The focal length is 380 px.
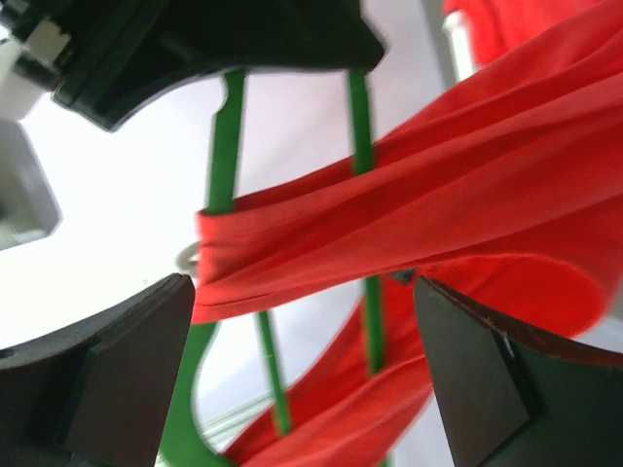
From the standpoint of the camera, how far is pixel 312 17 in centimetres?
15.2

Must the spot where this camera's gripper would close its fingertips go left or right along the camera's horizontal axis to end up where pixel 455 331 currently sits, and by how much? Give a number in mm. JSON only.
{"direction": "right", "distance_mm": 44}

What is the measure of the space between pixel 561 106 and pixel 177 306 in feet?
0.616

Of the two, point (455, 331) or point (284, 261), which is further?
point (284, 261)

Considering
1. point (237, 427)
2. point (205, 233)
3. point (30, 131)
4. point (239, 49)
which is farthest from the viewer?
point (237, 427)

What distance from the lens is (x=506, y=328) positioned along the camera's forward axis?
0.089m

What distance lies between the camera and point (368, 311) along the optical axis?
0.218 metres

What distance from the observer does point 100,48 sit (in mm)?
111

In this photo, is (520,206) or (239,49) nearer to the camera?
(239,49)

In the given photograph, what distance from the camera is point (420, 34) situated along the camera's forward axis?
0.629 m

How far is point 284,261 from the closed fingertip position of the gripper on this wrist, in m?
0.027

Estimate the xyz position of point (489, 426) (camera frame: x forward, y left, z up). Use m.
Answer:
(0.089, -0.042, -0.045)

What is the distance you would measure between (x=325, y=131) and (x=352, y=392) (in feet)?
1.618

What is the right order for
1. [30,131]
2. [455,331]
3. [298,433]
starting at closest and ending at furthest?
1. [455,331]
2. [298,433]
3. [30,131]

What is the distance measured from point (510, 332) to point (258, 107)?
0.581 m

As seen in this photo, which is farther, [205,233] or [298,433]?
[298,433]

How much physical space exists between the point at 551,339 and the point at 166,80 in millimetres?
133

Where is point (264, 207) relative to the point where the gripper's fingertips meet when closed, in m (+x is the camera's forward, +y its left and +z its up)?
(0.017, 0.017, 0.030)

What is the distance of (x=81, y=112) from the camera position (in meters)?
0.115

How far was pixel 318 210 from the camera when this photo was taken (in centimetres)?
17.1

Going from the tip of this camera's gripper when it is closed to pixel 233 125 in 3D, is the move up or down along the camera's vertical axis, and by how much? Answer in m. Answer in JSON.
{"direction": "up", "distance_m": 0.064}

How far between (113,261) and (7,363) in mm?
604

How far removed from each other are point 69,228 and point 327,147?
1.393 ft

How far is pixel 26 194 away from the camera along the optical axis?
141 mm

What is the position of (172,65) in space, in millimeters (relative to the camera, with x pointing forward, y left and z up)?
(127, 47, 57)

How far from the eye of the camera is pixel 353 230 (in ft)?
0.573

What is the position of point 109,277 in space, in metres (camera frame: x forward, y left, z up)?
(0.610, 0.326, -0.068)
